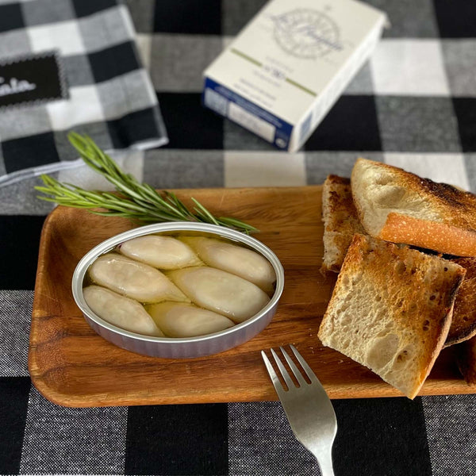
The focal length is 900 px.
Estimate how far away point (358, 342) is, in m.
0.446
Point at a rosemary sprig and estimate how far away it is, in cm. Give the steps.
Position in the image: (127, 194)
Opposite edges: (41, 175), (255, 231)
Size in the image = √((255 − 41)² + (231 − 175)²) = 221 px
Actual size ≈ 12.1 cm
Depth = focal length × actual size ÷ size in the image = 900 × 12.1 ÷ 221 = 49.3 cm
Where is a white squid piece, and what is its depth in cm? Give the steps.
Position in the image: (220, 292)
Opposite edges: (167, 273), (263, 306)
Size in the image = √((263 − 167)² + (306 − 273)²) = 102 px
Actual size ≈ 5.1 cm
Depth = focal length × actual size ÷ size in the image = 900 × 5.1 ÷ 102 = 45.0 cm
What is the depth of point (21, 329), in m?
0.483
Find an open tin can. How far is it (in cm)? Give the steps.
Position in the image: (170, 342)
Opposite edges: (75, 301), (280, 296)
Size in the image = √((280 − 75)² + (301 − 296)²) = 205 px
Actual size ≈ 10.1 cm
Depth = focal length × actual size ÷ size in the image = 900 × 10.1 ÷ 205 = 44.3 cm
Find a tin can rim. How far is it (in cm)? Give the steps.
Position in the image: (174, 228)
Opposite edges: (71, 280), (282, 272)
Size in the image = √((282 − 71)² + (280 − 272)²) = 211 px
Actual size ≈ 10.9 cm
Depth = focal length × actual size ÷ size in the image = 900 × 10.9 ÷ 211 = 46.5 cm
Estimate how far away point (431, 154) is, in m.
0.571
